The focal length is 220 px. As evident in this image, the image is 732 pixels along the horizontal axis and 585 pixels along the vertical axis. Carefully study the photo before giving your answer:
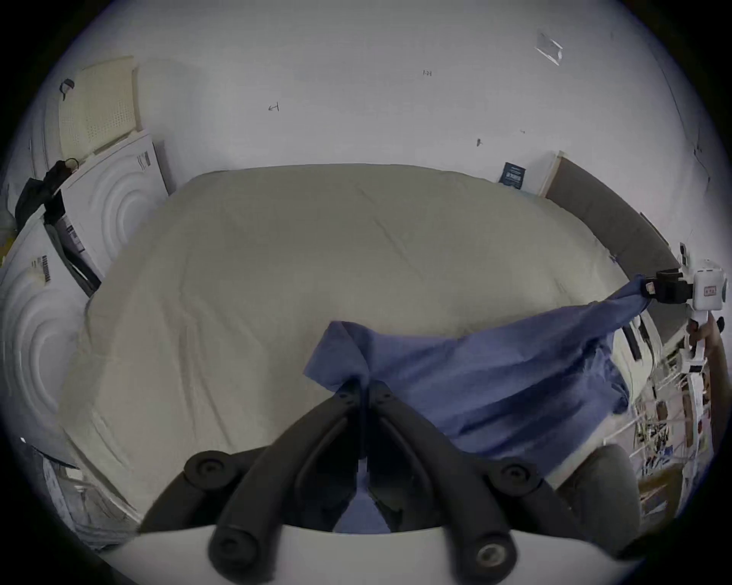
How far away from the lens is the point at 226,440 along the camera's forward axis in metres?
0.185

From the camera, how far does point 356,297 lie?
336 millimetres

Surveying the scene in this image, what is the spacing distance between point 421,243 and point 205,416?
1.597 ft

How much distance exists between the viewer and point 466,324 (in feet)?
1.046

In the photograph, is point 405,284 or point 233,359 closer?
point 233,359

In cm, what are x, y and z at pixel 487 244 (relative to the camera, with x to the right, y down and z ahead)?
(30.3, -12.2, 47.8)

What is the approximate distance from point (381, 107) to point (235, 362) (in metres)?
1.028

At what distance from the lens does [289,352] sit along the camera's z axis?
269 millimetres

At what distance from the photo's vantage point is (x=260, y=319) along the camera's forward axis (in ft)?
0.969

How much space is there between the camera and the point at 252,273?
352 mm

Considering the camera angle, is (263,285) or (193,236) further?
(193,236)

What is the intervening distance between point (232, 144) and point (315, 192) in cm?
62.9

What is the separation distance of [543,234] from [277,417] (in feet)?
2.967

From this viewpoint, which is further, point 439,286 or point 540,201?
point 540,201

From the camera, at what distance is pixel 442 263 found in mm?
409

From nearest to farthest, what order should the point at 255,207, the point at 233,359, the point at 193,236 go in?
the point at 233,359 → the point at 193,236 → the point at 255,207

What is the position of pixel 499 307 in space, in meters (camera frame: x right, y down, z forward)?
(0.244, 0.026, 0.348)

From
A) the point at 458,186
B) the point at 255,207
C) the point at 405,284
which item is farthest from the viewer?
the point at 458,186

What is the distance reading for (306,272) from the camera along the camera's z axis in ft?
1.188

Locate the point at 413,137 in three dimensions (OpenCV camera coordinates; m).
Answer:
(0.217, -0.719, 0.815)

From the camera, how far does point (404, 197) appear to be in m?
0.601

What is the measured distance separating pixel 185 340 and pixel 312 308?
0.217 m

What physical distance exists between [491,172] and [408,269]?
41.85 inches
